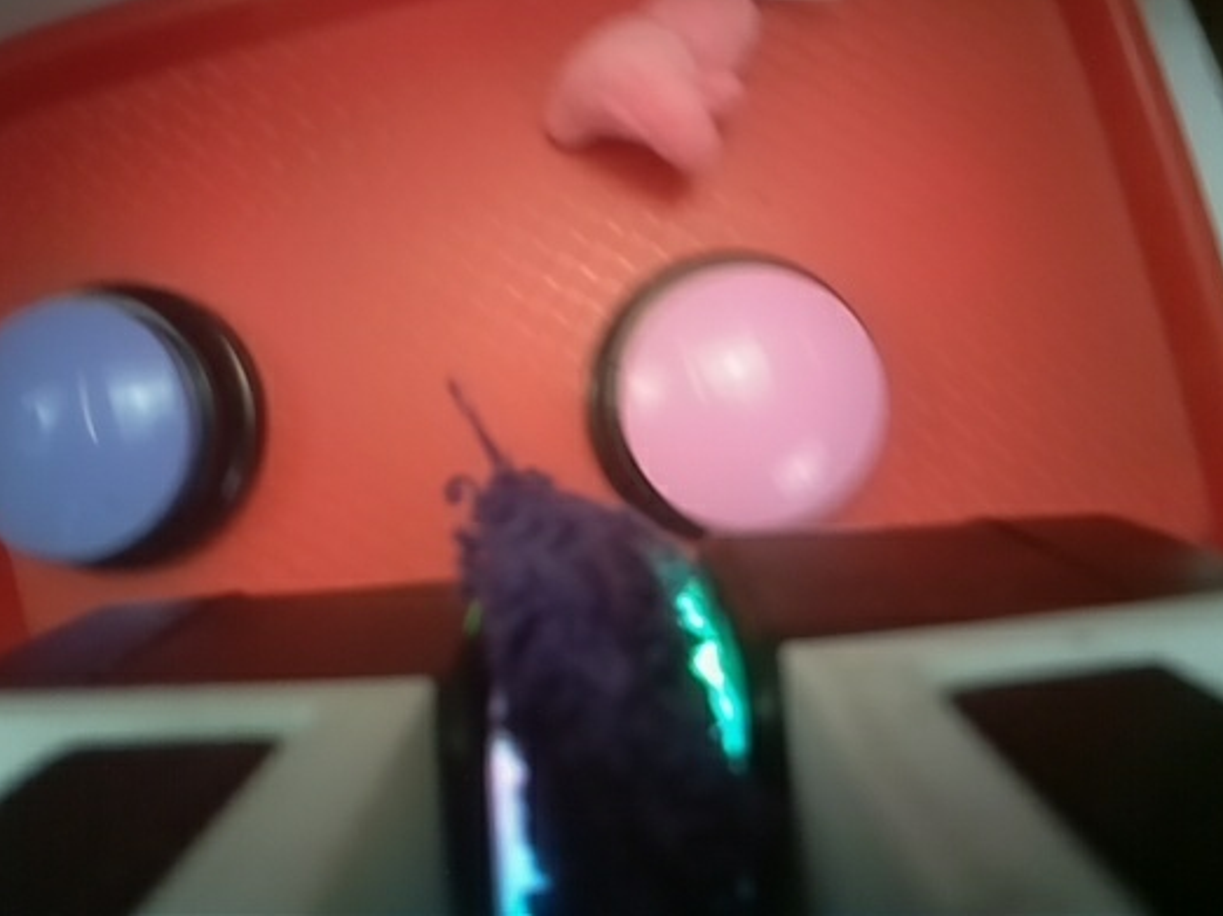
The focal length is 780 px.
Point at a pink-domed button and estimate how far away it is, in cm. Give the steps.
Location: (739, 422)
Endpoints: (596, 394), (886, 394)
Size in pixels = 886 - 596 = 290 px
Physical size ≈ 7.9 cm
Distance = focal length × physical size / size in pixels = 780 × 7.9 / 290 = 21.2 cm
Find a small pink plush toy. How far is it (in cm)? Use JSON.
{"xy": [652, 78], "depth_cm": 20.6}
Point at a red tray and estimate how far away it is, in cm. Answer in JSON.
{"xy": [298, 141], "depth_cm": 24.1}
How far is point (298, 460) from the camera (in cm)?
23.2
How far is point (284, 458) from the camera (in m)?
0.23
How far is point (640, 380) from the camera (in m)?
0.21
